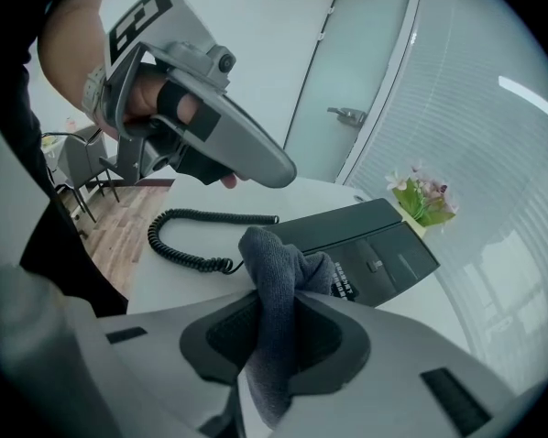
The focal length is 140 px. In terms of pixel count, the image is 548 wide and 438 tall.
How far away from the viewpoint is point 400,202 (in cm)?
25.6

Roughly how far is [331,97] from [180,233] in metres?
1.00

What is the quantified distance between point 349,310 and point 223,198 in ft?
0.75

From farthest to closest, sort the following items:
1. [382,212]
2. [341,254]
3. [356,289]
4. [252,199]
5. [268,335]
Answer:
[252,199] > [382,212] > [341,254] > [356,289] > [268,335]

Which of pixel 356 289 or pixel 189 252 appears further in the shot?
pixel 189 252

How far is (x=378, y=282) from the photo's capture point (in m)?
0.10

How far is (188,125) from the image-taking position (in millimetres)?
62

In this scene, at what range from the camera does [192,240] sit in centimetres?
15.4

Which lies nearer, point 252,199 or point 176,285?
point 176,285

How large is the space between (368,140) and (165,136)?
646 millimetres

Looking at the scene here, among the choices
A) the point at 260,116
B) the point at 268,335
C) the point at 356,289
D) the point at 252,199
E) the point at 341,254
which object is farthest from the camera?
the point at 260,116

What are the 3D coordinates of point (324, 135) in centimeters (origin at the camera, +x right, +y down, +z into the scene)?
(30.2, -50.2, 72.4)

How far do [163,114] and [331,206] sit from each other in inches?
12.83

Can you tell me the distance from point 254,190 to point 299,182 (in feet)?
0.47

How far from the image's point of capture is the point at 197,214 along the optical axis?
0.18 m

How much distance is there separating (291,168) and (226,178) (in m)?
0.07

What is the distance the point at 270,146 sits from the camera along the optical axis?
81 mm

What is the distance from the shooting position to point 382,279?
0.10 metres

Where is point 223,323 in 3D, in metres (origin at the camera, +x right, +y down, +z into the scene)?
(-0.025, 0.051, 0.057)

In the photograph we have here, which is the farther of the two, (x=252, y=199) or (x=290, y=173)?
(x=252, y=199)

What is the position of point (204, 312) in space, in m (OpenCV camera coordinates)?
(-0.037, 0.050, 0.061)

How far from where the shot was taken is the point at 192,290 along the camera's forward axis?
11.3 centimetres

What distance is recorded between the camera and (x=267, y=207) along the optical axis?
0.24 m
